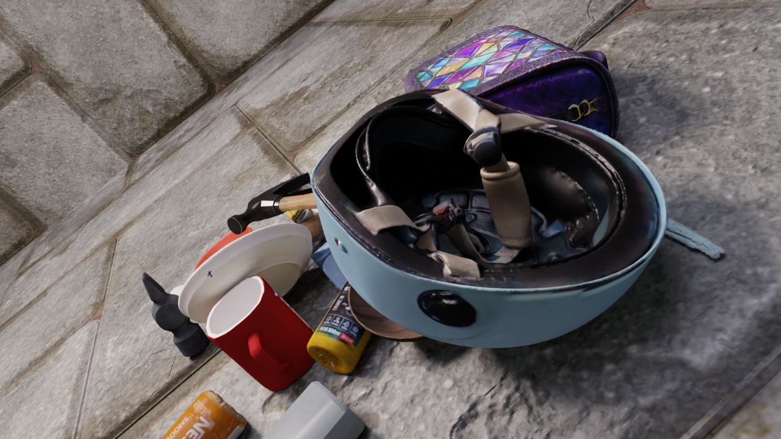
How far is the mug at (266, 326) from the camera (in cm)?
60.3
